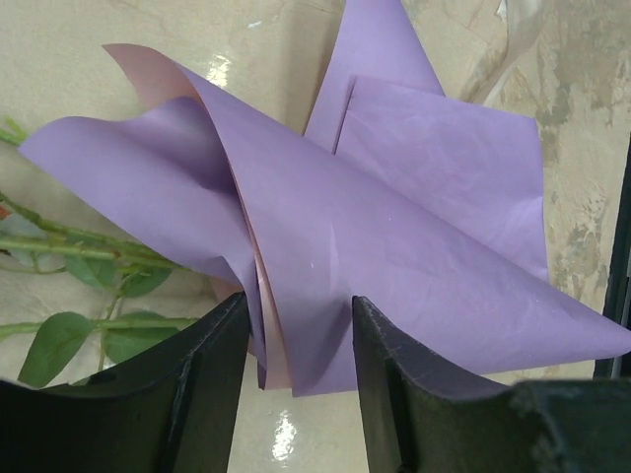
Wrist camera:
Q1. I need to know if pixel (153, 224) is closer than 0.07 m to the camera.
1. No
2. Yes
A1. 1. No

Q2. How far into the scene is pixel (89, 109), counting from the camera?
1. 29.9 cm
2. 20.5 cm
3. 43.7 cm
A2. 2. 20.5 cm

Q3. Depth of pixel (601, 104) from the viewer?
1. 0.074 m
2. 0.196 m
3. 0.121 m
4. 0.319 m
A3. 4. 0.319 m

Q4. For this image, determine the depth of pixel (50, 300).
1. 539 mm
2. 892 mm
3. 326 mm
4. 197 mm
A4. 4. 197 mm

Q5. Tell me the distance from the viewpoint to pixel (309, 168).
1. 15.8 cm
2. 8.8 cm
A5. 1. 15.8 cm

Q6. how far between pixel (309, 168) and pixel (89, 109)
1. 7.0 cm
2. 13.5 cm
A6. 2. 13.5 cm

